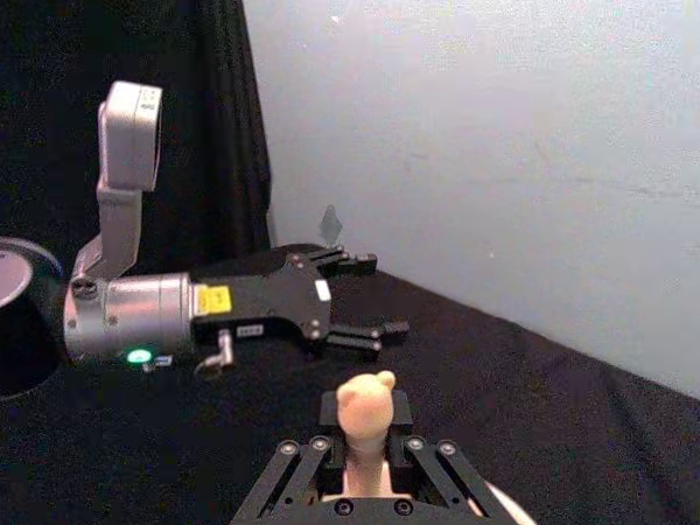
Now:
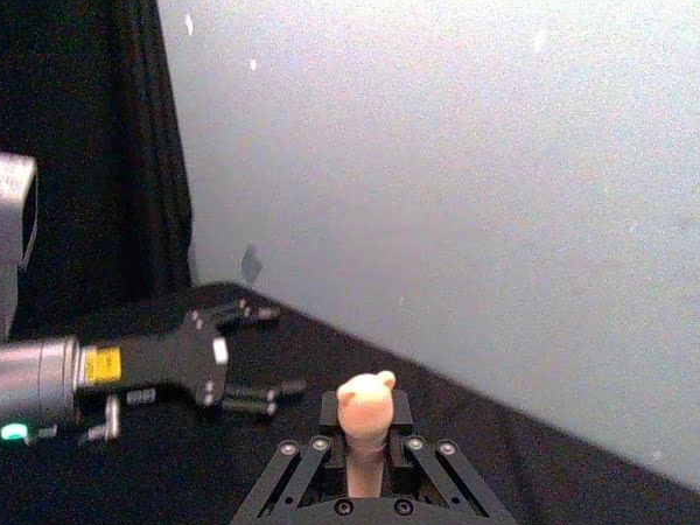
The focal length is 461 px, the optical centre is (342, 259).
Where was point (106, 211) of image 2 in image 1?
[191, 175]
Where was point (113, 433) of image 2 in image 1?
[228, 361]
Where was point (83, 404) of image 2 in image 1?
[196, 336]
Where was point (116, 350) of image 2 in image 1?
[224, 287]
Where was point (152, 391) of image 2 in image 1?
[259, 326]
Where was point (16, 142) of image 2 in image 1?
hidden
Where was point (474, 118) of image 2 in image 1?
[581, 52]
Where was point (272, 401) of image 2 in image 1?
[377, 339]
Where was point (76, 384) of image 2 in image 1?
[192, 315]
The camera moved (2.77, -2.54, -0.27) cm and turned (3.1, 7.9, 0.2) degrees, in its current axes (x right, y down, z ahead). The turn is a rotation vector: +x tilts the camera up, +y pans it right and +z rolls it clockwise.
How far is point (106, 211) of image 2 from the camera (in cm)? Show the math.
Match in image 1: (191, 175)
Lens distortion: small
Without the rotation = (191, 175) rotated by (-3.1, -7.9, -0.2) degrees = (118, 197)
Disparity in y = 197 - 211 = -14 px
Pixels from centre = 197 - 259 = -62 px
Depth = (focal length × move down - pixels from centre × move ahead) / disparity = (461 × (-2.54) - (-62) × (-0.27)) / (-14) = (-1170.94 - 16.74) / (-14) = -1187.68 / (-14) = 84.8 cm
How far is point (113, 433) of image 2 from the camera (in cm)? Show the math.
Match in image 1: (228, 361)
Lens distortion: small
Without the rotation = (228, 361) rotated by (-3.1, -7.9, -0.2) degrees = (156, 393)
Disparity in x = 156 - 113 = 43 px
Pixels from centre = 156 - 342 = -186 px
Depth = (focal length × move right - pixels from centre × move ahead) / disparity = (461 × 2.77 - (-186) × (-0.27)) / 43 = (1276.97 - 50.22) / 43 = 1226.75 / 43 = 28.5 cm
